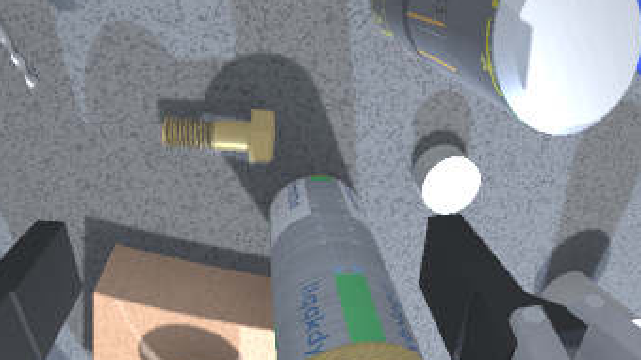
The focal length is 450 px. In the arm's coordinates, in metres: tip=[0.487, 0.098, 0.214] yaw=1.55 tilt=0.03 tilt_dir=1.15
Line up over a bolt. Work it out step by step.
Bolt: at (225, 134)
Where the gripper would land: (250, 113)
Gap right in the picture ≈ -0.013 m
Gap up in the picture ≈ -0.004 m
Picture right, in the arm's axes = (cos(yaw), sin(yaw)) = (cos(1.55), sin(1.55)) = (0.021, 1.000)
Picture up, in the arm's axes = (-sin(yaw), cos(yaw)) = (-1.000, 0.021)
Move = gap right · picture right + gap up · picture up = -0.013 · (0.021, 1.000) + (-0.004) · (-1.000, 0.021) = (0.004, -0.013) m
Target = tip + move = (0.487, 0.098) + (0.004, -0.013) = (0.491, 0.085) m
Length of the move = √(0.004² + (-0.013)²) = 0.014 m
Lined up before the move (within 0.02 m)? 0.014 < 0.02, so yes
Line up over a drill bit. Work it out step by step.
Drill bit: at (6, 40)
Where the gripper would land: (250, 113)
Gap right in the picture ≈ -0.134 m
Gap up in the picture ≈ 0.048 m
Picture right, in the arm's axes = (cos(yaw), sin(yaw)) = (cos(1.55), sin(1.55)) = (0.021, 1.000)
Picture up, in the arm's axes = (-sin(yaw), cos(yaw)) = (-1.000, 0.021)
Move = gap right · picture right + gap up · picture up = -0.134 · (0.021, 1.000) + 0.048 · (-1.000, 0.021) = (-0.051, -0.133) m
Target = tip + move = (0.487, 0.098) + (-0.051, -0.133) = (0.436, -0.035) m
Length of the move = √((-0.051)² + (-0.133)²) = 0.142 m
Lined up before the move (within 0.02 m)? 0.142 ≥ 0.02, so no
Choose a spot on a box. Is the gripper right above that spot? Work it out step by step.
Box: at (181, 327)
Where the gripper would land: (250, 113)
Gap right in the picture ≈ -0.042 m
Gap up in the picture ≈ -0.103 m
Picture right, in the arm's axes = (cos(yaw), sin(yaw)) = (cos(1.55), sin(1.55)) = (0.021, 1.000)
Picture up, in the arm's axes = (-sin(yaw), cos(yaw)) = (-1.000, 0.021)
Move = gap right · picture right + gap up · picture up = -0.042 · (0.021, 1.000) + (-0.103) · (-1.000, 0.021) = (0.102, -0.044) m
Target = tip + move = (0.487, 0.098) + (0.102, -0.044) = (0.589, 0.054) m
Length of the move = √(0.102² + (-0.044)²) = 0.111 m
Lined up (within 0.02 m)? 0.111 ≥ 0.02, so no
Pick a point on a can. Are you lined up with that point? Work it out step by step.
Can: at (338, 315)
Where the gripper would land: (250, 113)
Gap right in the picture ≈ 0.029 m
Gap up in the picture ≈ -0.035 m
Picture right, in the arm's axes = (cos(yaw), sin(yaw)) = (cos(1.55), sin(1.55)) = (0.021, 1.000)
Picture up, in the arm's axes = (-sin(yaw), cos(yaw)) = (-1.000, 0.021)
Move = gap right · picture right + gap up · picture up = 0.029 · (0.021, 1.000) + (-0.035) · (-1.000, 0.021) = (0.036, 0.028) m
Target = tip + move = (0.487, 0.098) + (0.036, 0.028) = (0.523, 0.126) m
Length of the move = √(0.036² + 0.028²) = 0.046 m
Lined up (within 0.02 m)? 0.046 ≥ 0.02, so no
